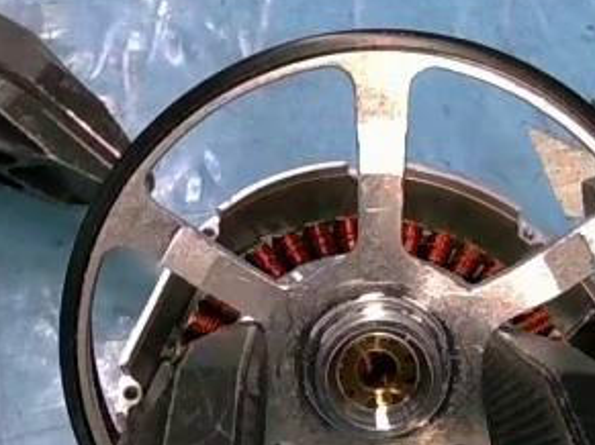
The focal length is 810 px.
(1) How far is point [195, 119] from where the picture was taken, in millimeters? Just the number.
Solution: 111
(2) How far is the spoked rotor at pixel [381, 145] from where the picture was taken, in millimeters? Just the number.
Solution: 103
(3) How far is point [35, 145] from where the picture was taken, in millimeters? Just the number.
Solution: 154
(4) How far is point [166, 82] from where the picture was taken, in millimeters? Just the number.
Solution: 212
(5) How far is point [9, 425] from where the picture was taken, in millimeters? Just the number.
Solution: 159
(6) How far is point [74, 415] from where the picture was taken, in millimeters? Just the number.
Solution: 104
